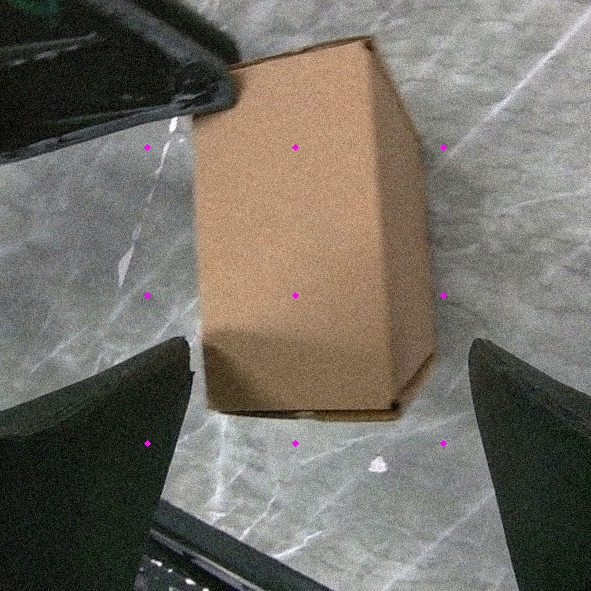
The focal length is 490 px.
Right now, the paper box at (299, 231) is 37 millimetres from the gripper tips.
